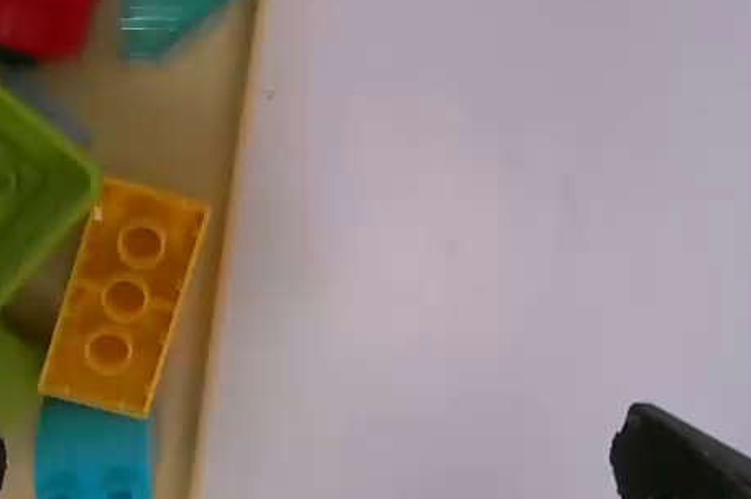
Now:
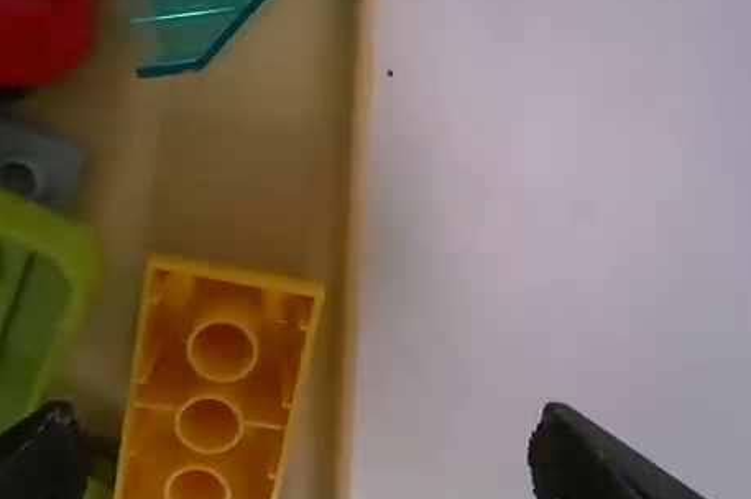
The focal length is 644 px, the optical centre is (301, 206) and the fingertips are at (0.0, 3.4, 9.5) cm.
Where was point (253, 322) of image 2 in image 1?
[163, 229]
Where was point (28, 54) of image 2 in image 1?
[45, 36]
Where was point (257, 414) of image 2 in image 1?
[157, 296]
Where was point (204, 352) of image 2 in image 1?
[128, 247]
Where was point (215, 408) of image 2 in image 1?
[130, 290]
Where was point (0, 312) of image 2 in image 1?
[5, 214]
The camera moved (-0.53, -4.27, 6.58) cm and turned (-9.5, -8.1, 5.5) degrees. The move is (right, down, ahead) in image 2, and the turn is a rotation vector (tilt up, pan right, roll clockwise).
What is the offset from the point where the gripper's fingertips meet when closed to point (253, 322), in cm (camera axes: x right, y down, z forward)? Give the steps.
Match in image 1: (163, 229)
Lens distortion: small
Without the rotation = (163, 229) rotated by (9.5, 8.1, -5.5) degrees = (253, 131)
Disparity in y = 131 - 322 = -191 px
Pixels from centre = 131 - 206 = -75 px
Depth = (focal length * move down - pixels from centre * move ahead) / disparity = (644 * (-4.27) - (-75) * 6.58) / (-191) = (-2749.88 - (-493.5)) / (-191) = -2256.38 / (-191) = 11.8 cm
Right of the camera = (x - centre x) * depth / focal length = (253 - 301) * 11.8 / 644 = -0.9 cm
Down from the camera = (y - centre y) * depth / focal length = (322 - 206) * 11.8 / 644 = 2.1 cm
Offset = (right, down, depth) - fingertips = (-0.9, 2.1, 11.8) - (0.0, 3.4, 9.5) = (-0.9, -1.3, 2.3) cm
Between the fingers? no
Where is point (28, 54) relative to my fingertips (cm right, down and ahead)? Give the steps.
Match in image 1: (45, 36)
Lens distortion: small
Without the rotation = (45, 36) rotated by (9.5, 8.1, -5.5) degrees = (114, -51)
Disparity in y = -51 - 54 = -105 px
Pixels from centre = -51 - 206 = -257 px
Depth = (focal length * move down - pixels from centre * move ahead) / disparity = (644 * (-4.27) - (-257) * 6.58) / (-105) = (-2749.88 - (-1691.06)) / (-105) = -1058.82 / (-105) = 10.1 cm
Right of the camera = (x - centre x) * depth / focal length = (28 - 301) * 10.1 / 644 = -4.3 cm
Down from the camera = (y - centre y) * depth / focal length = (54 - 206) * 10.1 / 644 = -2.4 cm
Offset = (right, down, depth) - fingertips = (-4.3, -2.4, 10.1) - (0.0, 3.4, 9.5) = (-4.3, -5.8, 0.6) cm
Between the fingers? no
